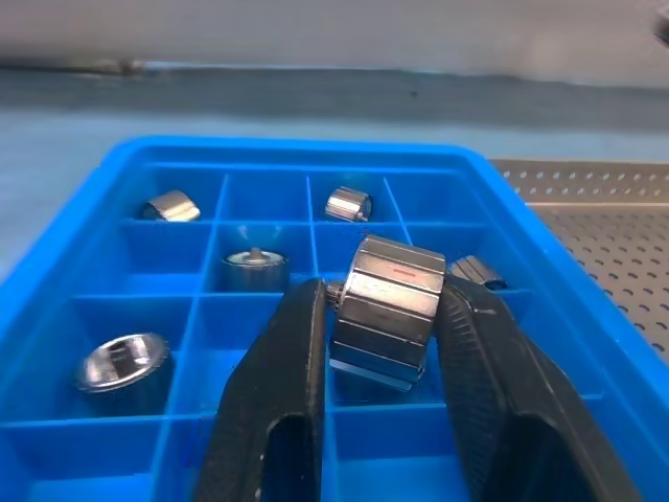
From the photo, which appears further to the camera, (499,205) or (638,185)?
(638,185)

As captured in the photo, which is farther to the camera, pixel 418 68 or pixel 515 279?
pixel 418 68

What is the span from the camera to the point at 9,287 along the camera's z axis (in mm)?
147

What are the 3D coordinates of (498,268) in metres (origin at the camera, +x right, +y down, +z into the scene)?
(0.085, 0.010, 0.218)

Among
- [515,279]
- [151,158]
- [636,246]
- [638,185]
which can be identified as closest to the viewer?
[515,279]

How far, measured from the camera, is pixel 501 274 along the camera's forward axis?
0.704 ft

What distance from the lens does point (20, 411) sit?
5.29 inches

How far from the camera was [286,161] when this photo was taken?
0.886 ft

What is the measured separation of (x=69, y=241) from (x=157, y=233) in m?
0.050

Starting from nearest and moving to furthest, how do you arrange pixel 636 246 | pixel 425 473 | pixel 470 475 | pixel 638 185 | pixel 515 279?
1. pixel 470 475
2. pixel 425 473
3. pixel 515 279
4. pixel 636 246
5. pixel 638 185

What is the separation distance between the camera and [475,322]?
2.86 inches

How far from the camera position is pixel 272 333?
2.91 inches

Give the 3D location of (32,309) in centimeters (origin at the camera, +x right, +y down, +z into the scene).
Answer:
(-11.3, 2.2, 14.8)

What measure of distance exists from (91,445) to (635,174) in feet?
1.390

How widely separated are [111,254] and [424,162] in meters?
0.196

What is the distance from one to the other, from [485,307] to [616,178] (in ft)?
1.162

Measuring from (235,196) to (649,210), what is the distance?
348mm

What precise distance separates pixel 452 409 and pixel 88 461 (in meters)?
0.127

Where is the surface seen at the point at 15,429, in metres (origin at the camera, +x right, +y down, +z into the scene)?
(-0.102, 0.057, 0.126)

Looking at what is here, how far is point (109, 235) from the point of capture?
8.14 inches

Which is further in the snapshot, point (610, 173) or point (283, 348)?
point (610, 173)

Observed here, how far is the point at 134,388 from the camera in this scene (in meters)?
0.147

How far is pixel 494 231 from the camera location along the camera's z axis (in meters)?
0.223
